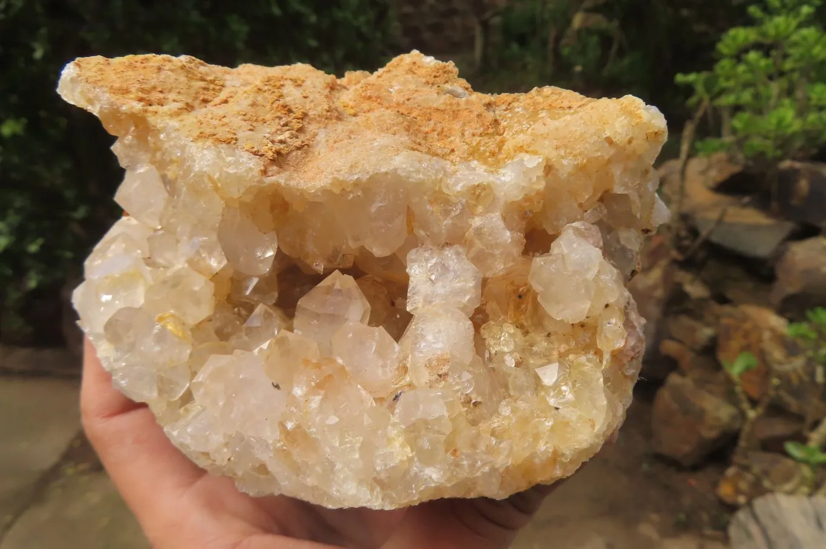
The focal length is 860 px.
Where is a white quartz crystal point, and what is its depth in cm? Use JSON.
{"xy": [574, 275], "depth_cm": 21.7}
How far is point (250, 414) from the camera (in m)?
0.217
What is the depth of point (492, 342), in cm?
22.6
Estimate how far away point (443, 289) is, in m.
0.221
